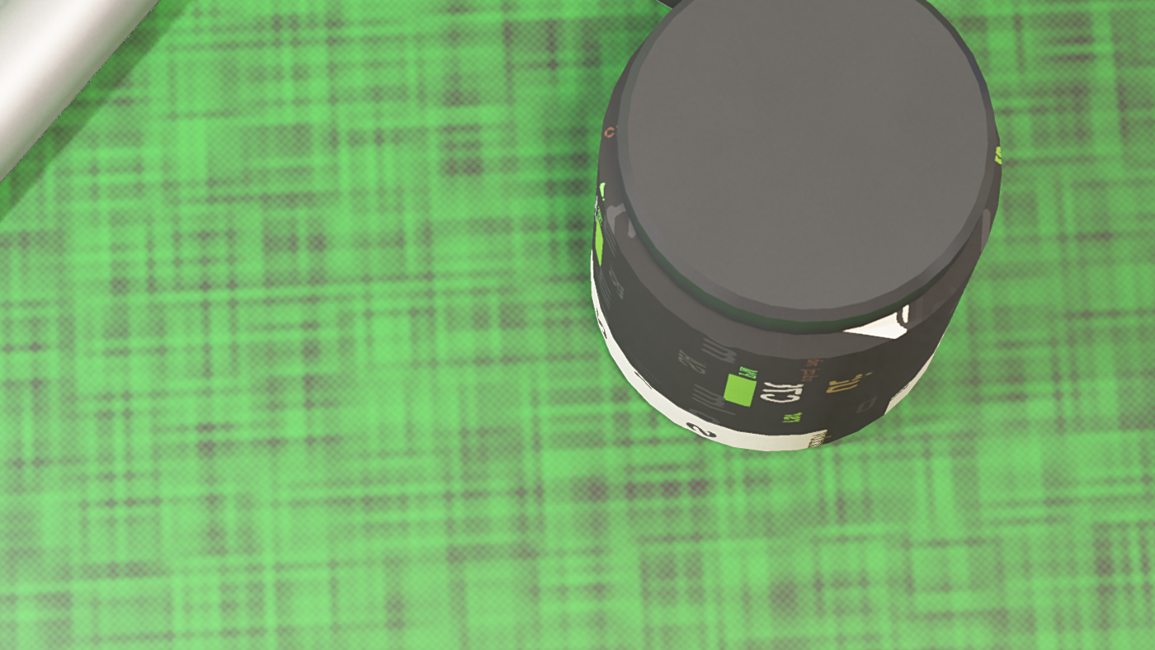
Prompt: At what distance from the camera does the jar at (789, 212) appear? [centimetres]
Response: 74.0 centimetres

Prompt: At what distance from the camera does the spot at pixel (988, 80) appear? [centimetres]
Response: 86.8 centimetres

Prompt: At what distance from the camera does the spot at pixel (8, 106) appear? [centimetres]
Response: 83.8 centimetres

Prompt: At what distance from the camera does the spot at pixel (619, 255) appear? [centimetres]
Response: 76.4 centimetres

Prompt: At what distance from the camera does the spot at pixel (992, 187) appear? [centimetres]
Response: 76.1 centimetres

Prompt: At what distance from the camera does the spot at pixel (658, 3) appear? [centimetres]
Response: 87.1 centimetres

